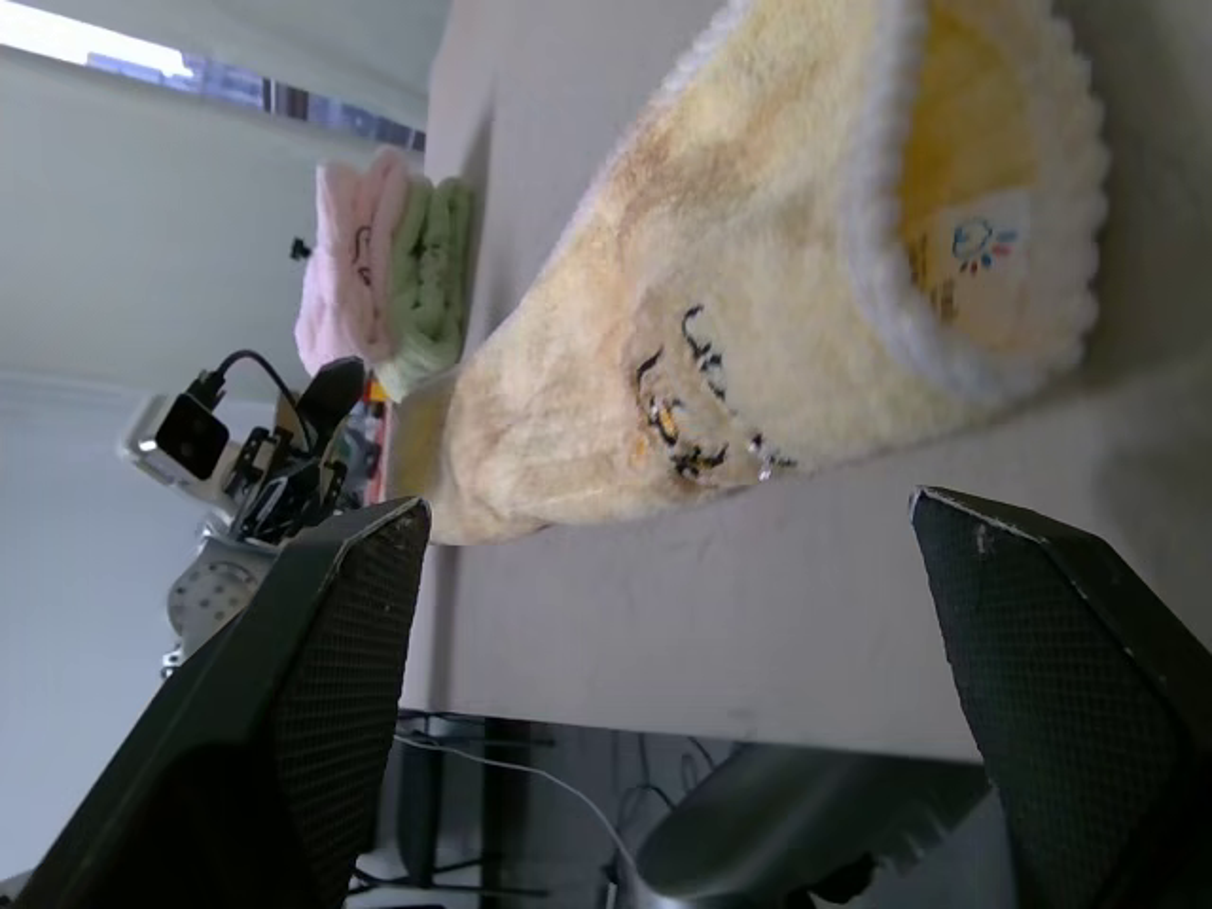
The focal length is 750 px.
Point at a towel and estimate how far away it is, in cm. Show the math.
Pixel: (360, 207)
Opposite edges: (344, 355), (358, 172)
Apparent size = √((358 - 344)² + (355 - 172)²) = 184 px
True size ≈ 12.5 cm
Depth = focal length · true size / apparent size = 750 · 12.5 / 184 = 51.0 cm
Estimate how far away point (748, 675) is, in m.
0.177
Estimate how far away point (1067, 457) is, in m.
0.106
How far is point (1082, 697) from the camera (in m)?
0.068
